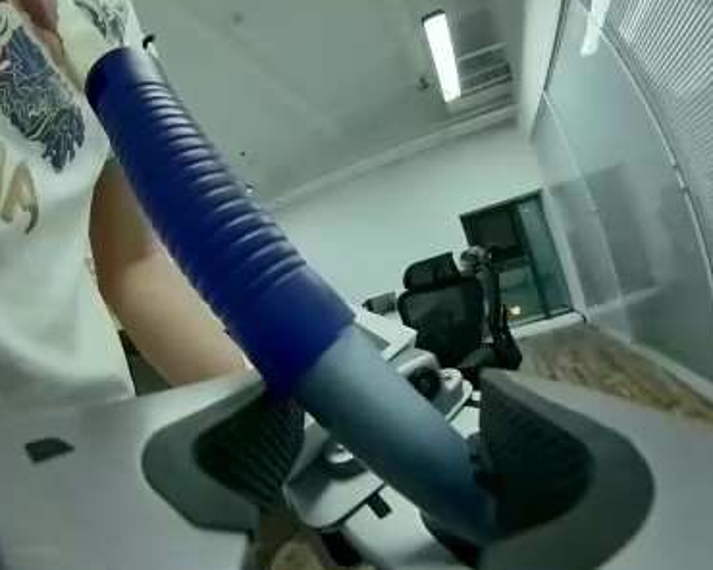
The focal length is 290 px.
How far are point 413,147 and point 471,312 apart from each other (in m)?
3.263

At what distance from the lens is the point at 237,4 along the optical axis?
1845 mm

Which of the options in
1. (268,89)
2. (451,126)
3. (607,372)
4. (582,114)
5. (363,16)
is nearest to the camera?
(582,114)

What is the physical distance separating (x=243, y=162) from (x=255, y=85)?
1.648 meters

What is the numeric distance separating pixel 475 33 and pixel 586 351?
12.853 ft

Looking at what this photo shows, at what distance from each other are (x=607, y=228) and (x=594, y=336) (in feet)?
4.575

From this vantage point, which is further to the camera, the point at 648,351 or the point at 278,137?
the point at 278,137

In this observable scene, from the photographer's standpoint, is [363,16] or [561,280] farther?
[561,280]

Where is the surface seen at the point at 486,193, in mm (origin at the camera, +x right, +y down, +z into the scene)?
(1854, -1267, 3725)

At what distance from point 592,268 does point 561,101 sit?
1.778 metres

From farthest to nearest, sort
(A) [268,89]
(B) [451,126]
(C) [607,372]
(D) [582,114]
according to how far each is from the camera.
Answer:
(B) [451,126] > (A) [268,89] > (C) [607,372] > (D) [582,114]

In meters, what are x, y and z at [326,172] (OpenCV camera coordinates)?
(-0.524, -1.848, 4.566)

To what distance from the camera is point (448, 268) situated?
1599 mm

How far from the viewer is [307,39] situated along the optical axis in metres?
2.410

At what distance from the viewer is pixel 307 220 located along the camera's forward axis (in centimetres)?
491.7

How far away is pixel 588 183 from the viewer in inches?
76.56

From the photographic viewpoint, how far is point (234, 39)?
222.4 centimetres

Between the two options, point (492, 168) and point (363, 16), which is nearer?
point (363, 16)

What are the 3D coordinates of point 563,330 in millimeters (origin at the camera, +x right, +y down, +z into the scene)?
(2624, 684, 3244)

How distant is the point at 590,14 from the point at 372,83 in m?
2.880

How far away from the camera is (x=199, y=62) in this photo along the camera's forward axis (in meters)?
2.341

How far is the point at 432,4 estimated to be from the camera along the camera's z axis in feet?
7.071

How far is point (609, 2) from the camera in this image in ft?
2.210
